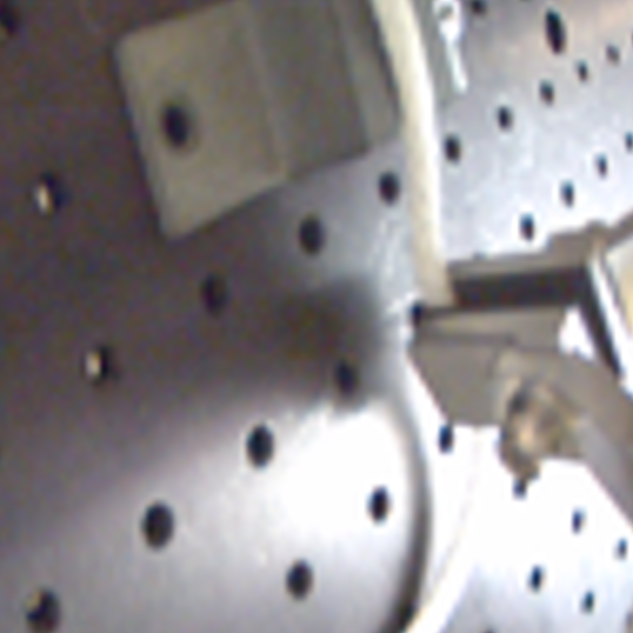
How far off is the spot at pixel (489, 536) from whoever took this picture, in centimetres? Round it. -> 18 cm
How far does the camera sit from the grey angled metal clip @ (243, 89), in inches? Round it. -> 5 in
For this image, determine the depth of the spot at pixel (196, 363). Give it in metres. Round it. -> 0.13 m
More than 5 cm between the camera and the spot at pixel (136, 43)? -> yes
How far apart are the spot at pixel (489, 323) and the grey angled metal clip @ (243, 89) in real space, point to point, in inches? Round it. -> 2 in
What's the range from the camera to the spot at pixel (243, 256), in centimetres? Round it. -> 13 cm
